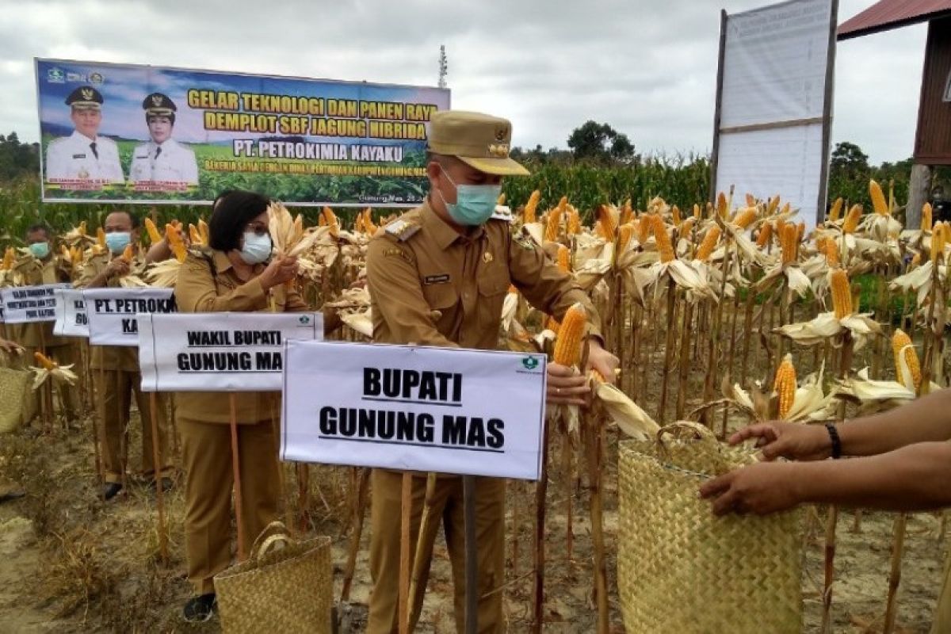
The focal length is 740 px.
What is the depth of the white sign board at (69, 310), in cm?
519.1
